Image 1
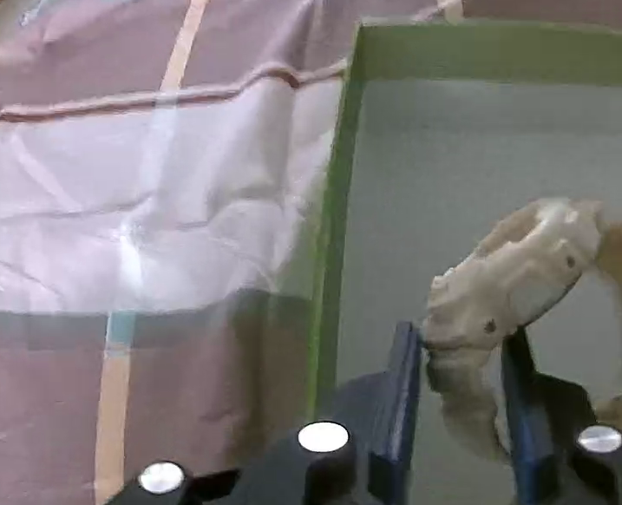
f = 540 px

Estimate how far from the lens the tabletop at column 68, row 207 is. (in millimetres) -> 293 millimeters
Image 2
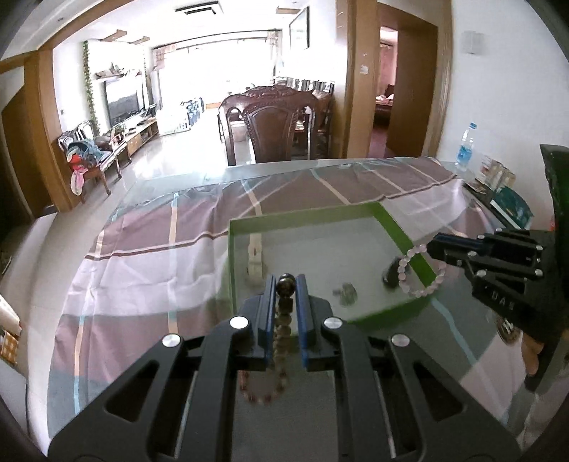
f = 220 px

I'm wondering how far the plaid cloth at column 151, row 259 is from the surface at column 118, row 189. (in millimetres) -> 2633 millimeters
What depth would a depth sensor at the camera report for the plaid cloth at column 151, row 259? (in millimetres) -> 375 millimeters
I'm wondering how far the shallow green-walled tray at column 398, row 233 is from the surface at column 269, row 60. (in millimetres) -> 5906 millimeters
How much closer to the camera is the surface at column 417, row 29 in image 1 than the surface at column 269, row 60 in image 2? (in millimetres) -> 4105 millimeters
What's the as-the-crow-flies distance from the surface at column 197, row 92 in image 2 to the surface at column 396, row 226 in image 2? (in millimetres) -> 5785 millimeters
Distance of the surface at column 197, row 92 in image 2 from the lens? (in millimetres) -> 4369 millimeters
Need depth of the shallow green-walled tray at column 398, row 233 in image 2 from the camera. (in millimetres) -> 339 millimeters
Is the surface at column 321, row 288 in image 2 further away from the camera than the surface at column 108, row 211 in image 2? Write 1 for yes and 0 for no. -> 0
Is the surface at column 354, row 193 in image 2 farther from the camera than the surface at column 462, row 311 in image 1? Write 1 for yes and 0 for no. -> 1
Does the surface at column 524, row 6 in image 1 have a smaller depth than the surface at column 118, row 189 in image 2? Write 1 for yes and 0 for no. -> 1
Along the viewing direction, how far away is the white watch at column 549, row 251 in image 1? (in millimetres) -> 103 millimeters
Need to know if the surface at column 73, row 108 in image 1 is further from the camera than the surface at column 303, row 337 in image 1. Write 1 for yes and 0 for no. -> 1
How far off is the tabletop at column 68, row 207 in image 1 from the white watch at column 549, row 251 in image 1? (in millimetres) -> 274 millimeters
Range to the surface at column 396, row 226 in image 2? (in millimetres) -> 344 millimeters
